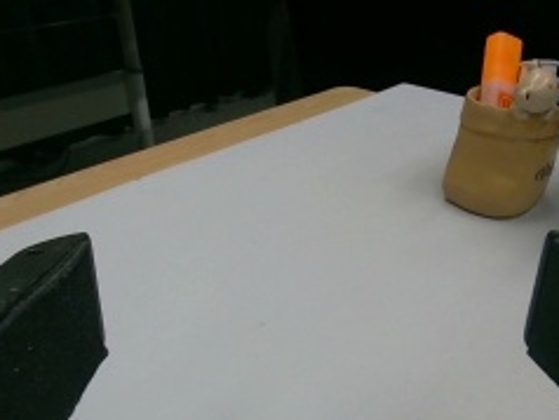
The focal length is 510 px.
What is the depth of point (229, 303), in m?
0.300
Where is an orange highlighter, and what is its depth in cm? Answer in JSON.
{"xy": [501, 52], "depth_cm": 37.1}
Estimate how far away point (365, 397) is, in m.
0.242
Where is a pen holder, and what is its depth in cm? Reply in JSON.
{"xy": [501, 158], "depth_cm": 35.2}
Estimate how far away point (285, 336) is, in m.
0.277
